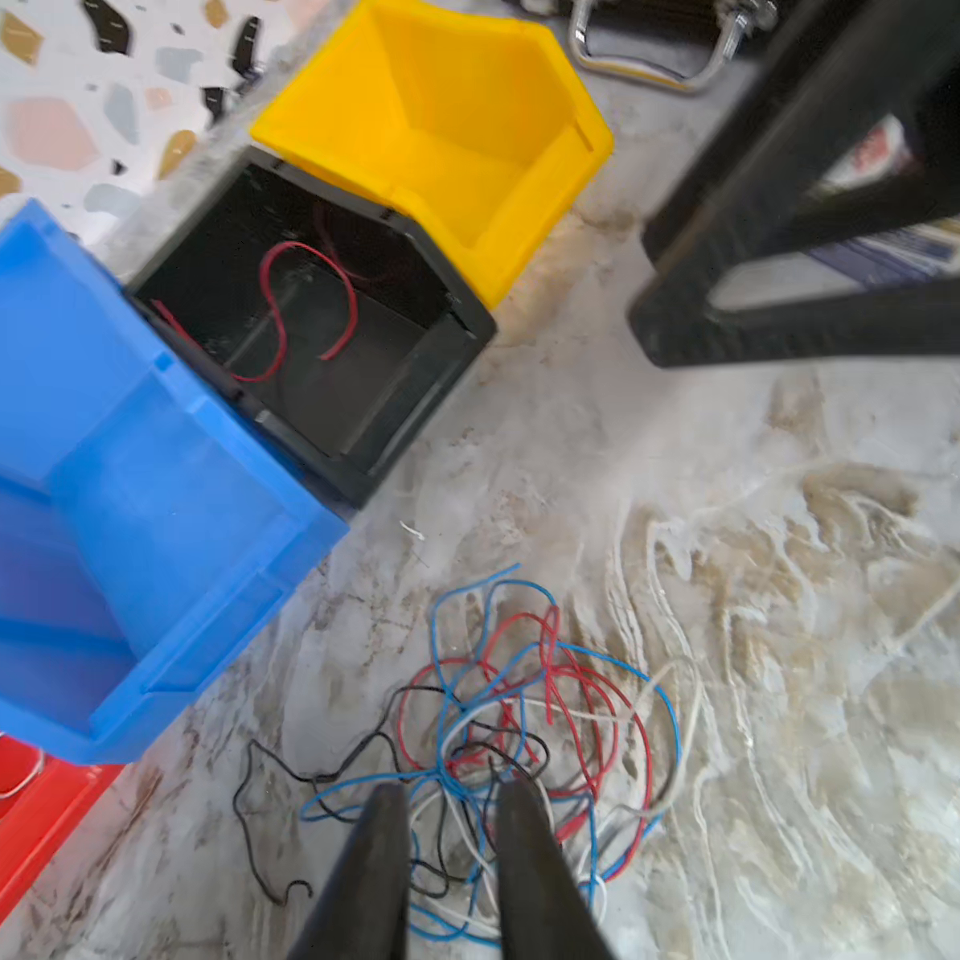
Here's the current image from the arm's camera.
<question>Is the blue bin at (x=51, y=466) leftward or rightward of the gripper?</question>
<answer>left</answer>
<question>What's the forward offset of the blue bin at (x=51, y=466) from the fingertips along the tool axis?</question>
<answer>0.276 m</answer>
